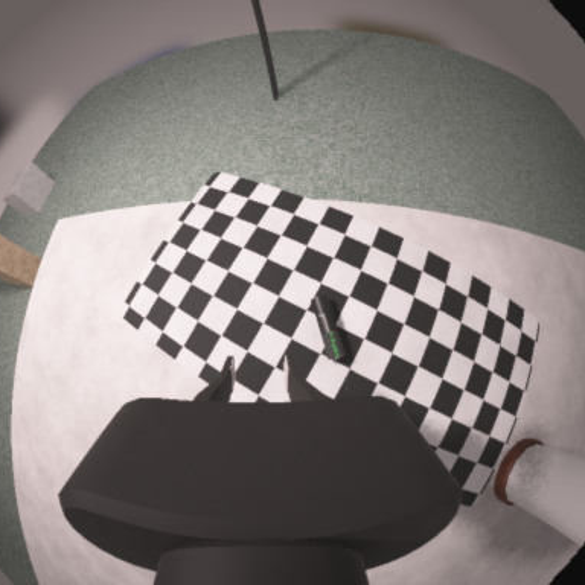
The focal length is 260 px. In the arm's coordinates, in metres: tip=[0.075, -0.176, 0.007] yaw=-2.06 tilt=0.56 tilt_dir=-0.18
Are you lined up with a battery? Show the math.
Battery: pixel (328, 326)
Where the gripper would land: (276, 369)
Gap right in the image: about 0.055 m
Gap up in the image: about 0.039 m
Image right, in the arm's axes = (cos(yaw), sin(yaw)) = (cos(-2.06), sin(-2.06)) = (-0.470, -0.883)
Image up, in the arm's axes = (-sin(yaw), cos(yaw)) = (0.883, -0.470)
Move = gap right * image right + gap up * image up = 0.055 * (-0.470, -0.883) + 0.039 * (0.883, -0.470) = (0.009, -0.067) m
New position = tip + move = (0.075, -0.176) + (0.009, -0.067) = (0.084, -0.243) m
Length of the move = sqrt(0.009^2 + (-0.067)^2) = 0.068 m
Lined up (within 0.02 m)? 0.068 >= 0.02, so no
